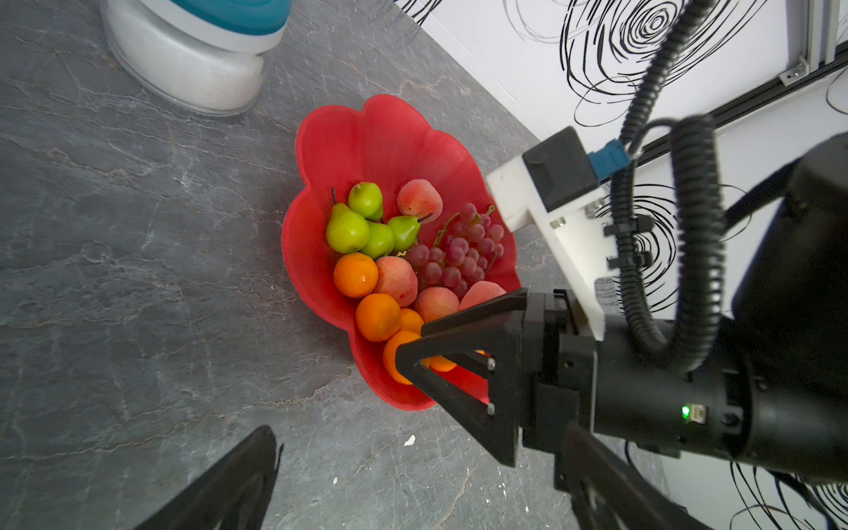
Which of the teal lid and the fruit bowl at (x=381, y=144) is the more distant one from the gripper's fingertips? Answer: the fruit bowl
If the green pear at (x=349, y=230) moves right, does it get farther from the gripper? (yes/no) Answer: no
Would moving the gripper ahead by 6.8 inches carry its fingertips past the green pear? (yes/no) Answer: yes
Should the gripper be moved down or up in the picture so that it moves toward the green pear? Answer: up
